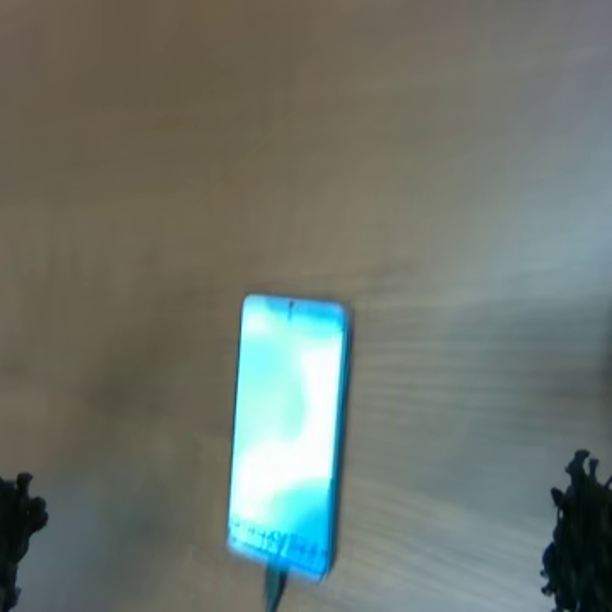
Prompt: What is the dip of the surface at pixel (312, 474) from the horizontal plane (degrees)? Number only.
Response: 2

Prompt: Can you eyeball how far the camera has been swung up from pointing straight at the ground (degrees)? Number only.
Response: 29

